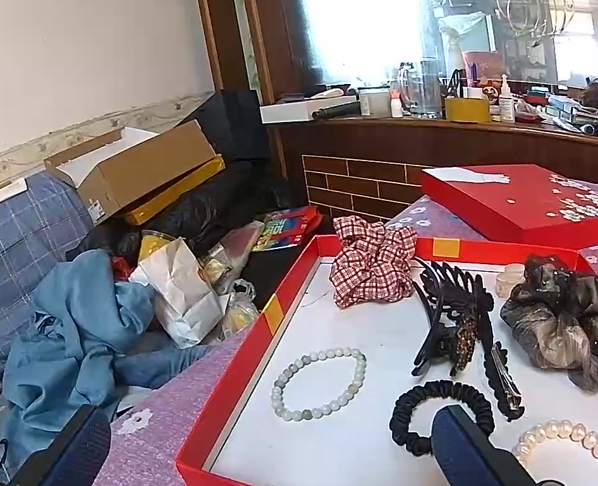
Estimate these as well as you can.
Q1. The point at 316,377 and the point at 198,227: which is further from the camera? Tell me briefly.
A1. It would be the point at 198,227.

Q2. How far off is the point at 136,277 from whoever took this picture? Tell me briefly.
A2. The depth is 0.788 metres.

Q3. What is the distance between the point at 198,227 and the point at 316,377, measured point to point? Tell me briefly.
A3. They're about 0.784 metres apart.

